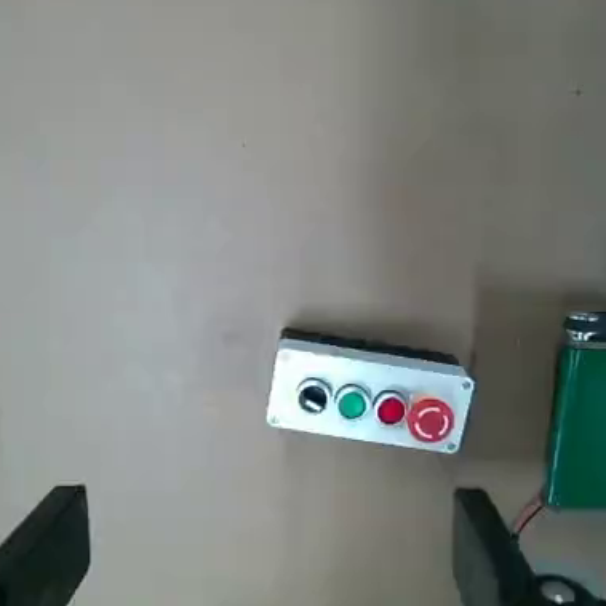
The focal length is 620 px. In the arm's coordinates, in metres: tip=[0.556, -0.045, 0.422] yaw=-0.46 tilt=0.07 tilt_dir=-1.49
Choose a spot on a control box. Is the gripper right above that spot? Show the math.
Control box: pixel (370, 405)
Spot straight below the gripper: (290, 267)
Gap right in the image ≈ 0.067 m
Gap up in the image ≈ -0.108 m
Image right, in the arm's axes = (cos(yaw), sin(yaw)) = (cos(-0.46), sin(-0.46)) = (0.896, -0.444)
Image up, in the arm's axes = (-sin(yaw), cos(yaw)) = (0.444, 0.896)
Move = gap right × image right + gap up × image up = 0.067 × (0.896, -0.444) + (-0.108) × (0.444, 0.896) = (0.012, -0.127) m
Goal = tip + move = (0.556, -0.045) + (0.012, -0.127) = (0.568, -0.172) m
Length of the move = √(0.012² + (-0.127)²) = 0.128 m
Lined up (within 0.02 m)? 0.128 ≥ 0.02, so no
